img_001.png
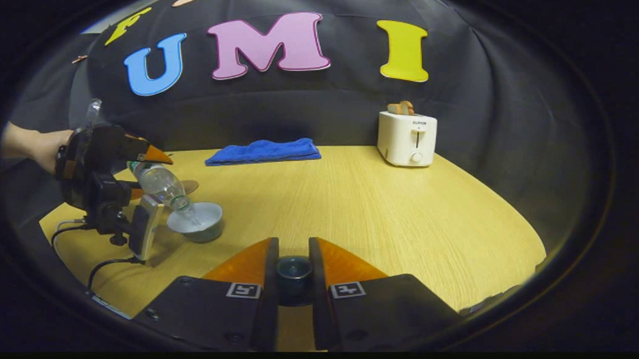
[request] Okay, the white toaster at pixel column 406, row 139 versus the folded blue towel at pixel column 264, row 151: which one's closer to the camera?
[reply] white toaster
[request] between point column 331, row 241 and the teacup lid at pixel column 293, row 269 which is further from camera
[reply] point column 331, row 241
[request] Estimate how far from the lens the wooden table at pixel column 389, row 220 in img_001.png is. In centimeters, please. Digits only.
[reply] 29.3
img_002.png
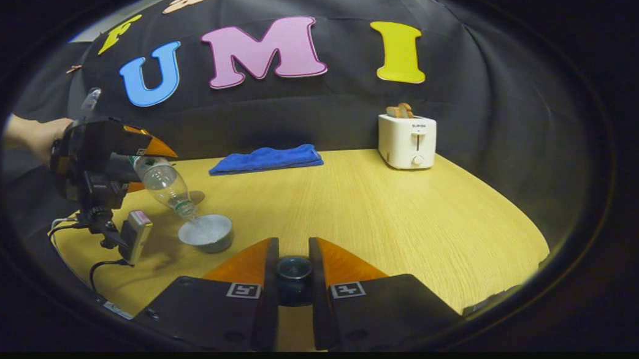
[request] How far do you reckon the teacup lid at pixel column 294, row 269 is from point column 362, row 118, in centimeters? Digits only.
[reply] 59.5
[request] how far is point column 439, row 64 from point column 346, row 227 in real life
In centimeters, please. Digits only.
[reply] 67.0
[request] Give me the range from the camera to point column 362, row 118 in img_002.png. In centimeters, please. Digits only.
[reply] 60.3
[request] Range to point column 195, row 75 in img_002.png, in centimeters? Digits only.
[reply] 46.3
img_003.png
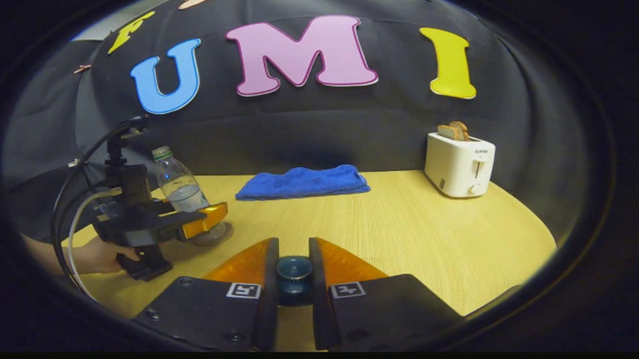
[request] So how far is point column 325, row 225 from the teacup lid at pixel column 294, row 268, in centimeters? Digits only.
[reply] 26.9
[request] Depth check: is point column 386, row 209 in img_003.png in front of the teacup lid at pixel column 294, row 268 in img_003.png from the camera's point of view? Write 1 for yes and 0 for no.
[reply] 0
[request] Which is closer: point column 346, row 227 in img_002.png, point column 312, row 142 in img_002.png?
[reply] point column 346, row 227 in img_002.png
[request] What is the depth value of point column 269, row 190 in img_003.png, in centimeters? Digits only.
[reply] 48.8
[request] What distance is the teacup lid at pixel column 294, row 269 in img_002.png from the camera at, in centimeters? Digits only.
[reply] 10.5
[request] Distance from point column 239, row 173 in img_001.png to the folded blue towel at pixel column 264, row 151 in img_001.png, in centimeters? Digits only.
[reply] 12.7
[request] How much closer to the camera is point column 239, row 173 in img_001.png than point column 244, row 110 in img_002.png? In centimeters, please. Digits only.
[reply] 8.2
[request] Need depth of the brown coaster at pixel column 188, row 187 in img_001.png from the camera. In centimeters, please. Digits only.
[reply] 40.3
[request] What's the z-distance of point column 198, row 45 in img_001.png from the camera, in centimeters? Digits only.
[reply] 40.7
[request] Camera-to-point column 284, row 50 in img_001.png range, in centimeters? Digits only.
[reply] 45.9
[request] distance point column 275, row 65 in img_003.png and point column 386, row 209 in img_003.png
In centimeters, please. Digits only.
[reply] 48.1
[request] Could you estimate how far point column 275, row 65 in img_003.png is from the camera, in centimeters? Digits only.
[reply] 42.0
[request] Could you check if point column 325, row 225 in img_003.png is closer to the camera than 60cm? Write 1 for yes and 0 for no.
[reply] 1
